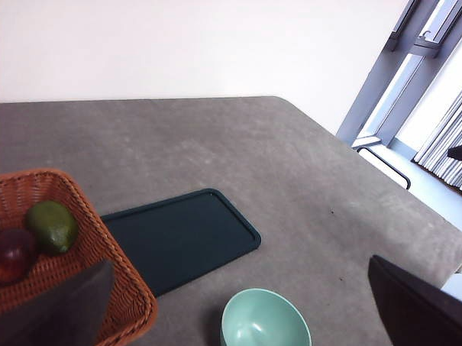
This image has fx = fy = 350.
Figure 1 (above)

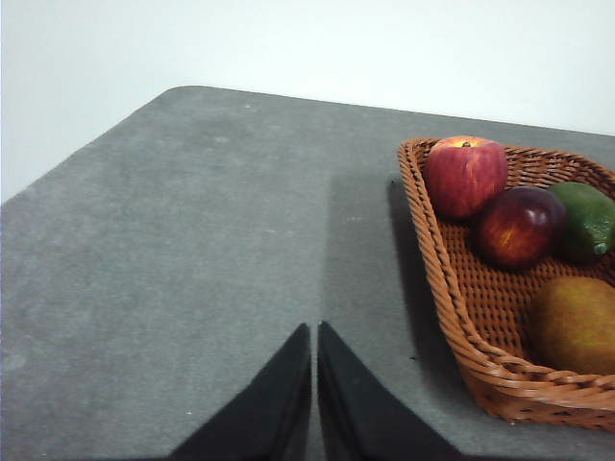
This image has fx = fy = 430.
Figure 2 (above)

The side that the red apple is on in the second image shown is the right.
